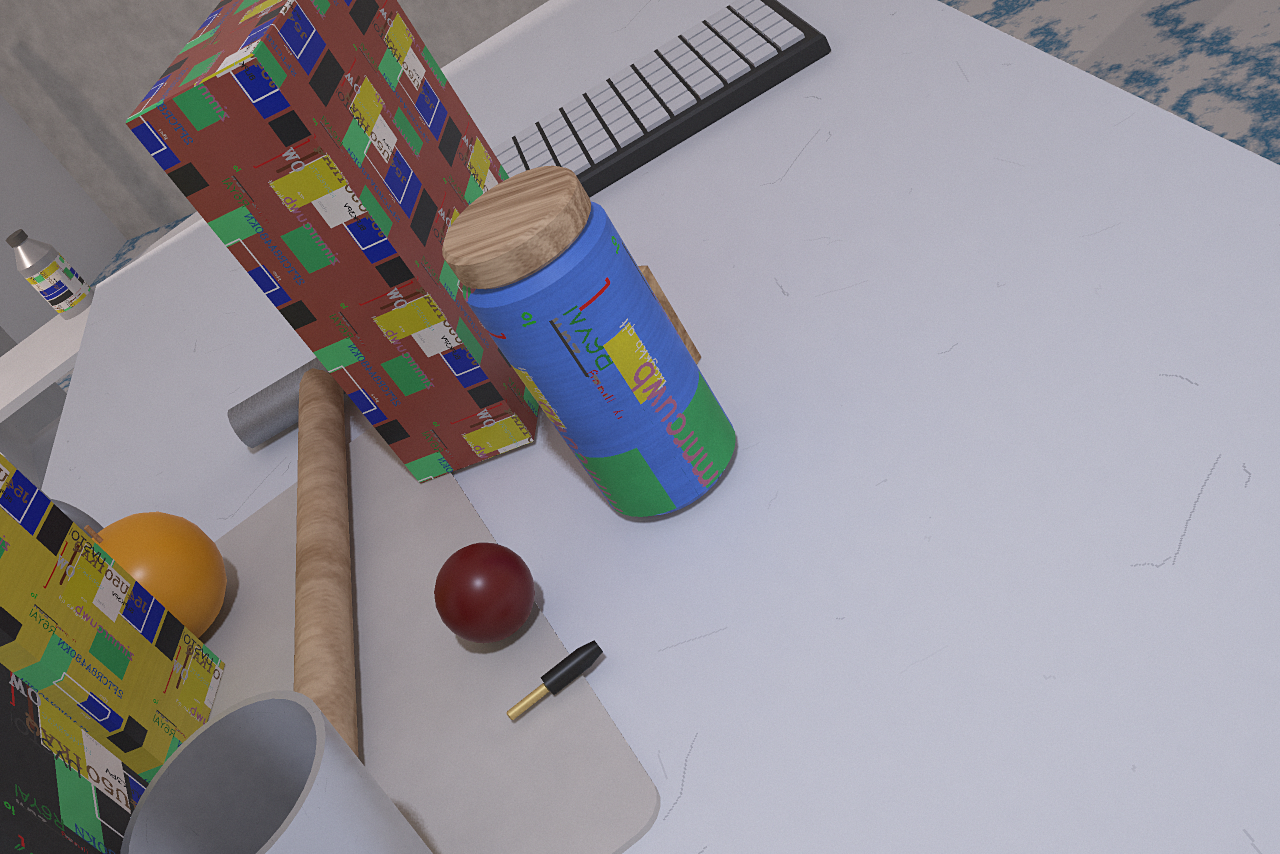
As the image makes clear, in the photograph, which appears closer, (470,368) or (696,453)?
(696,453)

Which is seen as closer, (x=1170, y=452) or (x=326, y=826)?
(x=326, y=826)

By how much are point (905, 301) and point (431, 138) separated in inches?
9.53

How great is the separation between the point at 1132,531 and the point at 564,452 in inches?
10.65

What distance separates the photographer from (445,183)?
2.017 feet

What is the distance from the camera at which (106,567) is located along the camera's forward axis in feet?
1.792

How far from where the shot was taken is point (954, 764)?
376 mm

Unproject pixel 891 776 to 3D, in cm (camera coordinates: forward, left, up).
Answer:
(38.3, -7.6, -10.6)

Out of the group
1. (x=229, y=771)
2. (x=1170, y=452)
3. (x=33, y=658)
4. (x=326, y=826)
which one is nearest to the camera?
(x=326, y=826)

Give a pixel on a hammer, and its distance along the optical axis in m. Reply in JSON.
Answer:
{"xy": [315, 533], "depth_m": 0.593}

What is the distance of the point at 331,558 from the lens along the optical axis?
1.897 feet

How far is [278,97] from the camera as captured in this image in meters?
0.500

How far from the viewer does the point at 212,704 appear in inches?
22.65

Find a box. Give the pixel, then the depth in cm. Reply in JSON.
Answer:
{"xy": [347, 208], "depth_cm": 53.1}

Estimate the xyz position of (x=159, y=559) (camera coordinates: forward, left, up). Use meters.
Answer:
(0.586, 0.222, -0.061)

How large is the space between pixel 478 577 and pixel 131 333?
64.0cm

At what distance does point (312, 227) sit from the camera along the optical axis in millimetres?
537

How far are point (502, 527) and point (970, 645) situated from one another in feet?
0.787

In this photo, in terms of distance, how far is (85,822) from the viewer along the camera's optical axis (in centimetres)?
37.8
